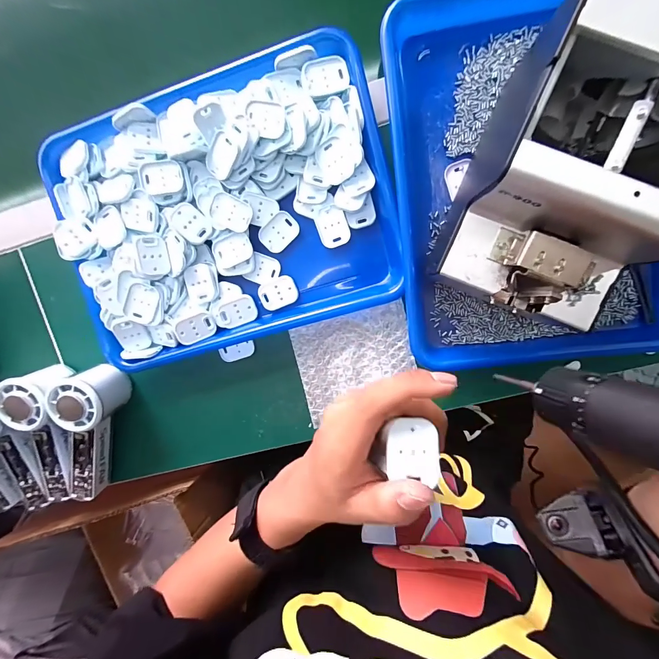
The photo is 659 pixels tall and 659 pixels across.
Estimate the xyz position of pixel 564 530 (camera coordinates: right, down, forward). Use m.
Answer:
(0.135, 0.115, 0.199)

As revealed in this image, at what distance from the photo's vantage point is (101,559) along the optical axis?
638mm

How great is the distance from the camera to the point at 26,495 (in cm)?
40.2

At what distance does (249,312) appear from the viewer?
369 mm

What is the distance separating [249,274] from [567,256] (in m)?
0.278

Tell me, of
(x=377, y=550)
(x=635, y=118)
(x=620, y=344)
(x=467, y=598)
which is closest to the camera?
(x=635, y=118)

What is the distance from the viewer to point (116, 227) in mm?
348

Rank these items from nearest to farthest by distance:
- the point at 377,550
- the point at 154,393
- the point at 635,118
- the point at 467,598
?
the point at 635,118 < the point at 467,598 < the point at 377,550 < the point at 154,393

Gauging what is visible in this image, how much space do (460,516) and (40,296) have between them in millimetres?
521

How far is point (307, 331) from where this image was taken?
372mm

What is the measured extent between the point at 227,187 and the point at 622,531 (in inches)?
15.53

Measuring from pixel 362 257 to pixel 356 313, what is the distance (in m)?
0.059

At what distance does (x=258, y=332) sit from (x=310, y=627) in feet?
0.837

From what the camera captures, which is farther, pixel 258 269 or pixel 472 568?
pixel 258 269

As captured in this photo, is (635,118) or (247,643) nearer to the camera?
(635,118)

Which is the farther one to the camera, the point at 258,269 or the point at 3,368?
the point at 3,368

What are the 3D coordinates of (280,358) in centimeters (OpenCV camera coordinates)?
(-5.5, 3.2, 38.4)

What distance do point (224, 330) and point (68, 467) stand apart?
0.786 ft

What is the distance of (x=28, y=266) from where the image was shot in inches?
15.81

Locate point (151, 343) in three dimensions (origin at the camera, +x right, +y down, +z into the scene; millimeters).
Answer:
(-196, 15, 384)

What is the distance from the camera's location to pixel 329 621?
0.253m

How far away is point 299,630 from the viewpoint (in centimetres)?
24.6

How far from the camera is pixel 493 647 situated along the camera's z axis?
211mm
